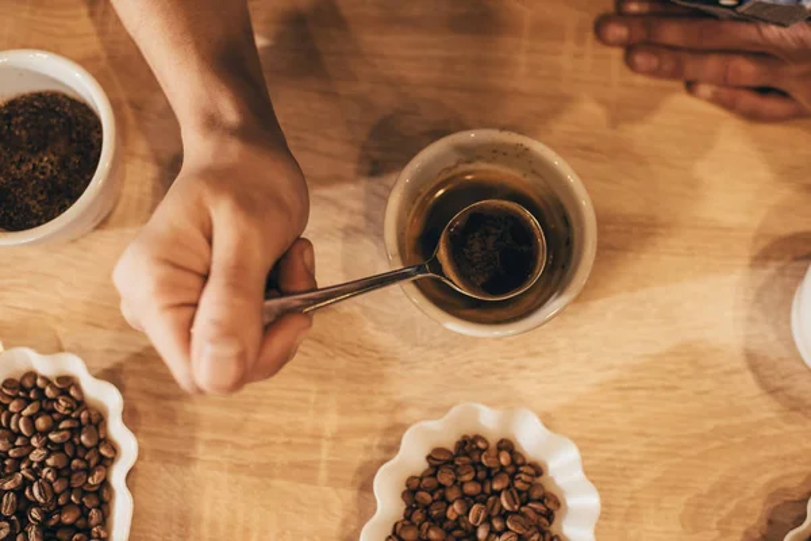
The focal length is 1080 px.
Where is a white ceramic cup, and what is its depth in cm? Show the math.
Pixel: (535, 176)
Edges: (411, 162), (587, 273)
Span in the image = √((587 - 411)² + (273 - 162)²) = 208 px
Physical span ≈ 8.5 cm
Depth = focal length × physical span / span in the image = 1080 × 8.5 / 208 = 44.1 cm
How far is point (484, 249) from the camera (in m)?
0.456
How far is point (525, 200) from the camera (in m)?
0.467
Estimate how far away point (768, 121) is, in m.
0.487
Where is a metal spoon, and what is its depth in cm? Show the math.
Pixel: (430, 267)
Edges: (262, 315), (541, 234)
Span in the image = √((541 - 262)² + (315 - 234)²) = 291 px
Physical span ≈ 12.0 cm
Depth = focal length × physical span / span in the image = 1080 × 12.0 / 291 = 44.5 cm
